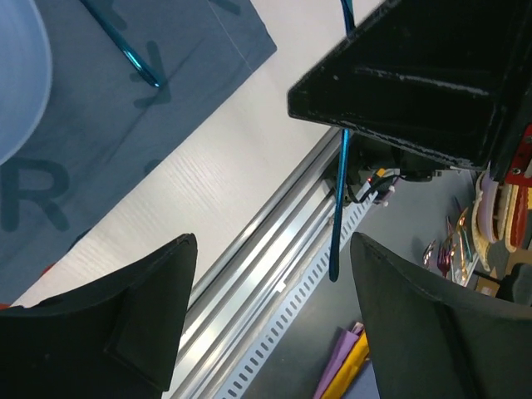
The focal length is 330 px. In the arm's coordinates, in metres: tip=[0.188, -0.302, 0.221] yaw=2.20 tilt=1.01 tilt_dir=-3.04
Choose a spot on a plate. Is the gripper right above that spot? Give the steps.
Plate: at (25, 45)
Spot straight below the gripper: (141, 212)
Error right in the image ~ -0.086 m
Error up in the image ~ 0.127 m
Image right, in the arm's axes = (cos(yaw), sin(yaw)) = (cos(2.20), sin(2.20)) = (-0.589, 0.808)
Image up, in the arm's axes = (-sin(yaw), cos(yaw)) = (-0.808, -0.589)
Move = error right * image right + error up * image up = -0.086 * (-0.589, 0.808) + 0.127 * (-0.808, -0.589) = (-0.052, -0.144) m
New position = tip + move = (0.188, -0.302) + (-0.052, -0.144) = (0.136, -0.446) m
Distance to move = sqrt((-0.052)**2 + (-0.144)**2) = 0.153 m
Lined up (within 0.02 m)? 0.153 >= 0.02, so no
